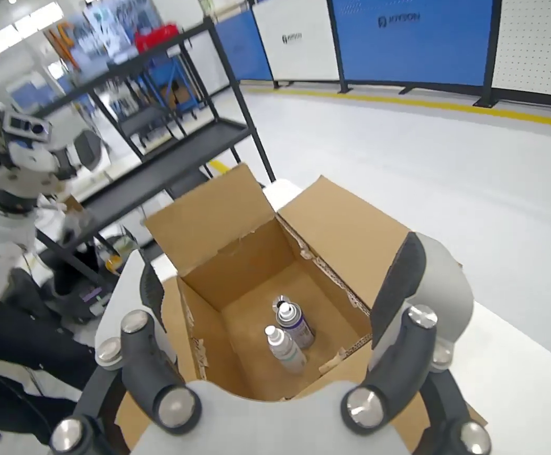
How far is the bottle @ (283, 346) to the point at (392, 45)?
approx. 105.4 inches
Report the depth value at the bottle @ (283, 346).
approx. 15.1 inches
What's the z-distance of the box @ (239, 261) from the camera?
approx. 21.7 inches
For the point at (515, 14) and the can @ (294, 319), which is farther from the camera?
the point at (515, 14)
